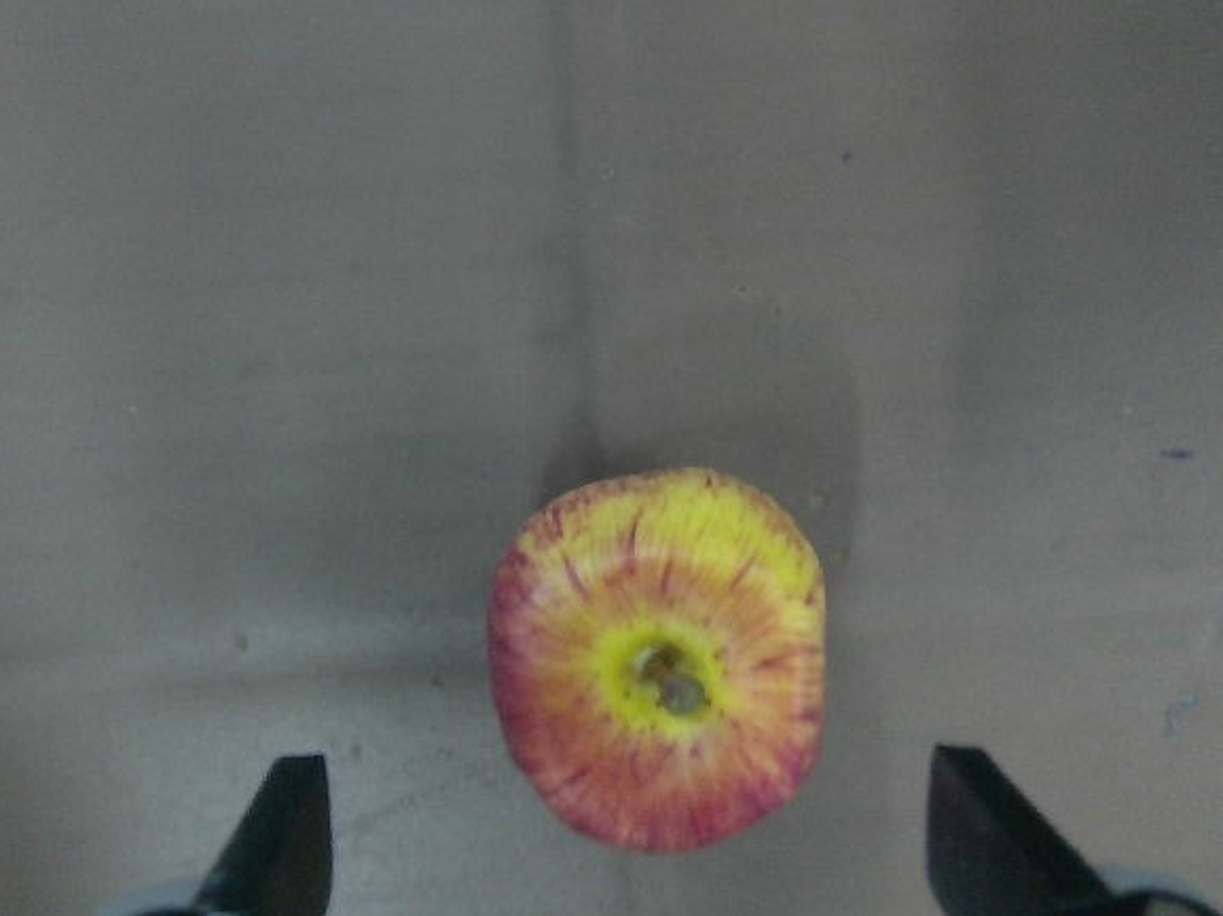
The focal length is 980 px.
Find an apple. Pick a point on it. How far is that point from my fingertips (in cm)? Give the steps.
Where the fingertips would meet: at (622, 775), depth: about 16.0 cm
Apple: at (656, 601), depth: about 16.6 cm
Ahead = object depth - fingertip depth = 16.6 - 16.0 = 0.6 cm
Right of the fingertips: about 0.6 cm
Down from the fingertips: about -2.7 cm
Straight-line distance = sqrt(ahead^2 + right^2 + down^2) = sqrt(0.6^2 + 0.6^2 + (-2.7)^2) = 2.8 cm
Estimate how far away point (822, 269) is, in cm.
22.2
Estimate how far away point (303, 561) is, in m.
0.228
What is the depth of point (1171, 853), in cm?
23.1
